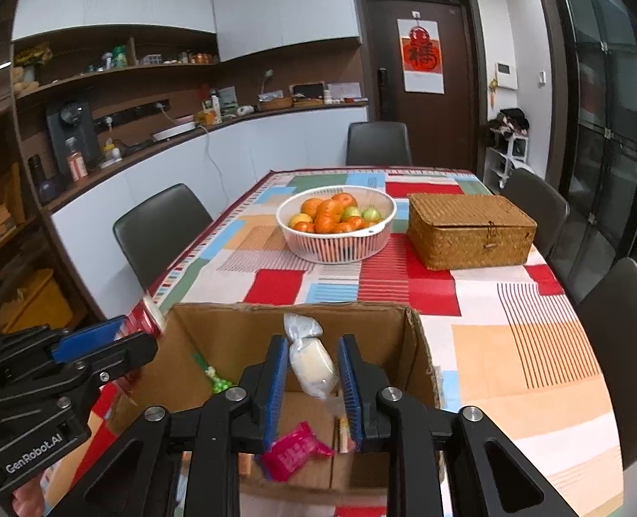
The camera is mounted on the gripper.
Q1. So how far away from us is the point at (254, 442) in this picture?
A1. Around 2.5in.

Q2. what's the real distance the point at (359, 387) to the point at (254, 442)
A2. Around 1.5in.

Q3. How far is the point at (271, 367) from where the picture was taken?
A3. Around 3.7in.

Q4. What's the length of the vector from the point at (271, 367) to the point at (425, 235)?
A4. Around 17.7in.

